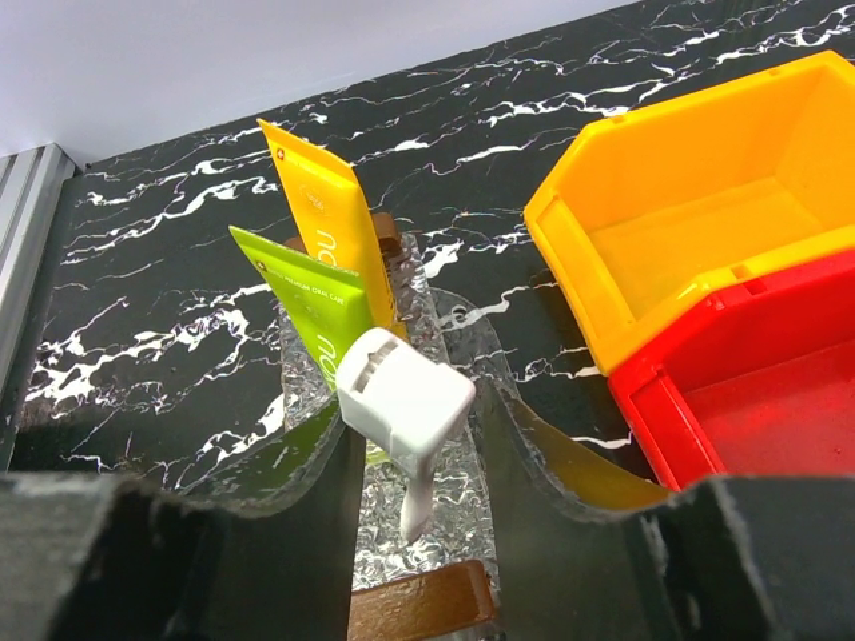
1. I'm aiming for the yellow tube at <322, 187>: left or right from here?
Left.
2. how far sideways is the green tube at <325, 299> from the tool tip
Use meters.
Left by 0.029 m.
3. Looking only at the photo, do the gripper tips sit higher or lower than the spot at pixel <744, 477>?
Higher.
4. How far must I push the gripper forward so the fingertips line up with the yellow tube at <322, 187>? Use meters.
0.070 m.
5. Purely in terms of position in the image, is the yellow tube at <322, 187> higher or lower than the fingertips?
Higher.
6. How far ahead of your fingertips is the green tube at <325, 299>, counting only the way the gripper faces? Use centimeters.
2.0 cm.
